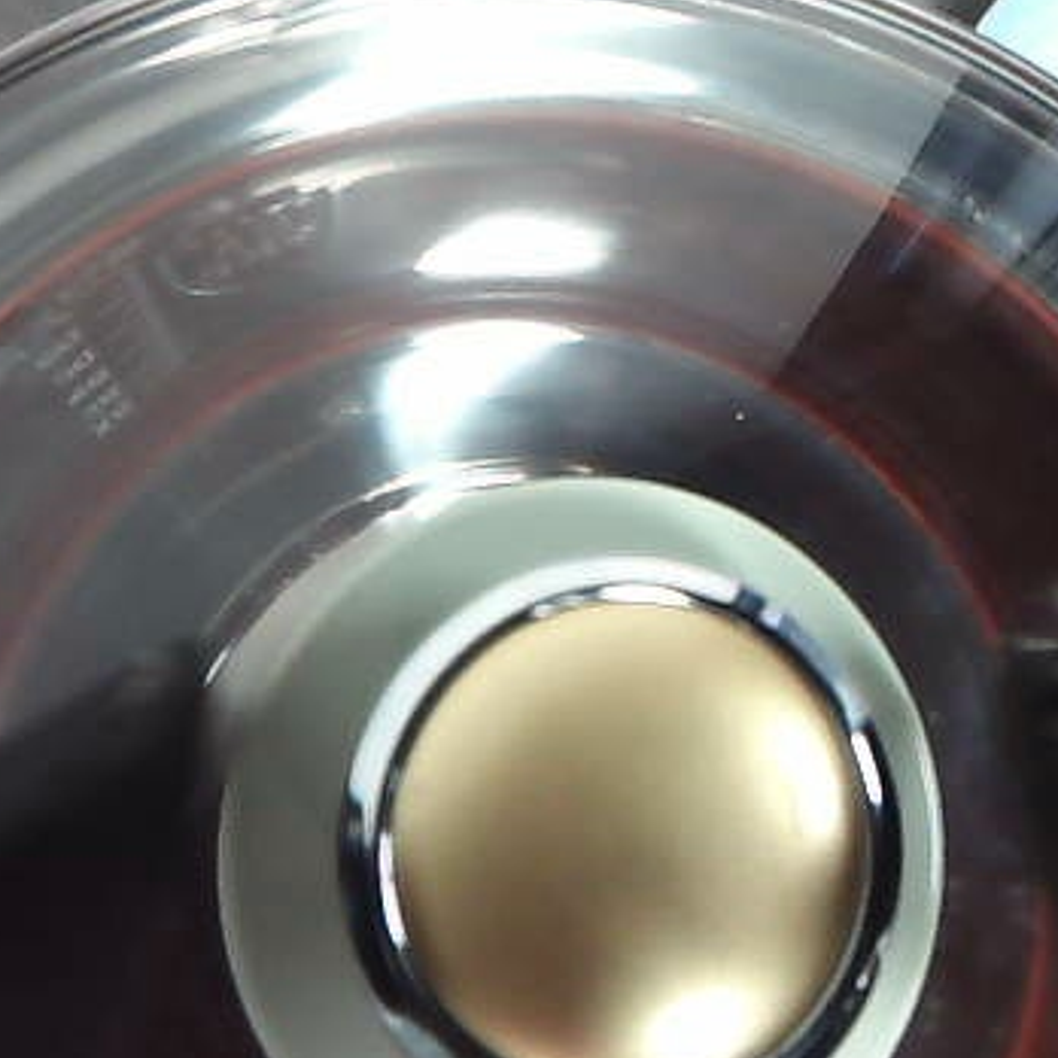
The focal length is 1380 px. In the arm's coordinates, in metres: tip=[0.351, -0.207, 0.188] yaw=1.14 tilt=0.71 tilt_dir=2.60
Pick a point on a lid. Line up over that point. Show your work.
Lid: at (357, 305)
Going straight down, the gripper lands at: (606, 675)
Error right in the image ≈ -0.030 m
Error up in the image ≈ 0.055 m
Image right, in the arm's axes = (cos(yaw), sin(yaw)) = (cos(1.14), sin(1.14)) = (0.418, 0.909)
Image up, in the arm's axes = (-sin(yaw), cos(yaw)) = (-0.909, 0.418)
Move = error right × image right + error up × image up = -0.030 × (0.418, 0.909) + 0.055 × (-0.909, 0.418) = (-0.063, -0.004) m
Target = tip + move = (0.351, -0.207) + (-0.063, -0.004) = (0.288, -0.211) m
Distance to move = √((-0.063)² + (-0.004)²) = 0.063 m
Lined up already (within 0.02 m)? 0.063 ≥ 0.02, so no
